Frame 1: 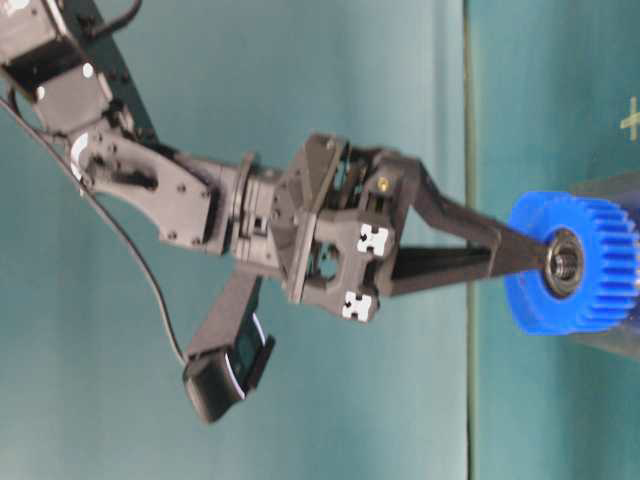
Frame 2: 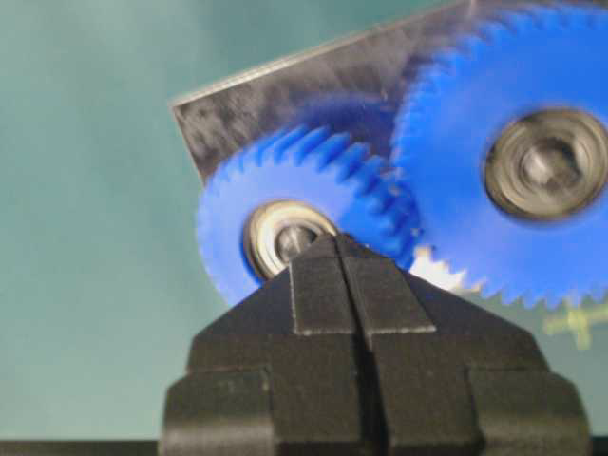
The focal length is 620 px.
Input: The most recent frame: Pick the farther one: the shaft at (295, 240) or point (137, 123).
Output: point (137, 123)
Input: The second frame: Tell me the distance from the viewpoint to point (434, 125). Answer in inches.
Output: 6.6
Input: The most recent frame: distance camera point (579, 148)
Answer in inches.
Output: 6.4
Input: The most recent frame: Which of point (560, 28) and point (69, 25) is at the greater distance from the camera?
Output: point (69, 25)
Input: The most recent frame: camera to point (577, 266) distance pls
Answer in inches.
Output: 6.9
